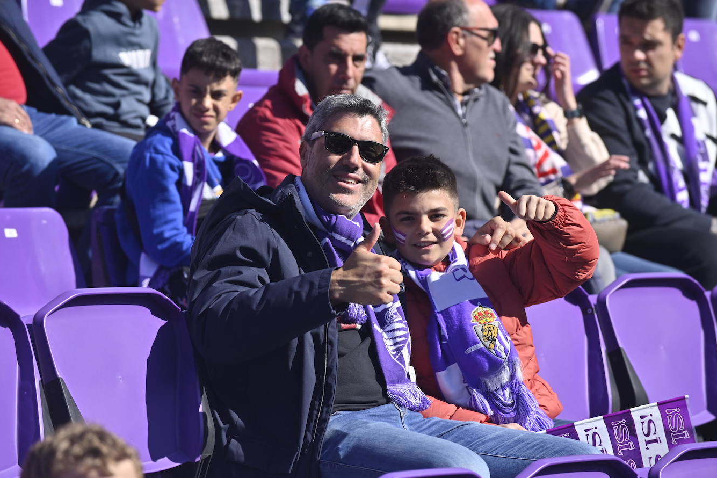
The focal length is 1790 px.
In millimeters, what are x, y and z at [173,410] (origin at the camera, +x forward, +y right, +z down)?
(4552, -470, 434)

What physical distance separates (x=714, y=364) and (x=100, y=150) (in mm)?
2598

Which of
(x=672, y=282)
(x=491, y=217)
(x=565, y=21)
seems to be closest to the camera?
(x=672, y=282)

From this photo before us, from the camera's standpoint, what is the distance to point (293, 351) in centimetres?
443

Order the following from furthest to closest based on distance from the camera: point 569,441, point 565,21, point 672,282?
point 565,21
point 672,282
point 569,441

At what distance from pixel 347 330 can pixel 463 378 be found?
0.49 m

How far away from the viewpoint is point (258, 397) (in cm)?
444

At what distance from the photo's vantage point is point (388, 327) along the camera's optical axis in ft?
16.1

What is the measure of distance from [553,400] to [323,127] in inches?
43.5

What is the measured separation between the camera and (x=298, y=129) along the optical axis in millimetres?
7348

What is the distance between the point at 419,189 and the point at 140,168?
1565 mm

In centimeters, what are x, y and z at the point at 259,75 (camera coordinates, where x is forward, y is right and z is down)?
(964, -53, -88)

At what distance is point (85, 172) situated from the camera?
7.19m

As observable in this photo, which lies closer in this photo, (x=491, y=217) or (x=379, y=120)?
(x=379, y=120)

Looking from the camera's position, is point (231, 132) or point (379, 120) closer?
point (379, 120)

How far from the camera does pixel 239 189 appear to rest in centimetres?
472

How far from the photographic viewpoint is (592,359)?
609 cm

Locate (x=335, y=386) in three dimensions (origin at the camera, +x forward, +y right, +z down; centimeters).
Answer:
(444, -6, 36)

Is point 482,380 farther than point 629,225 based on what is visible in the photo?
No

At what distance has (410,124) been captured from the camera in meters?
7.69

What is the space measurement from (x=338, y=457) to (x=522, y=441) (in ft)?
1.66

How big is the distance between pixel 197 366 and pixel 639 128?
17.2 feet

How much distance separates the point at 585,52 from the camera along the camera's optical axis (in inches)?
478
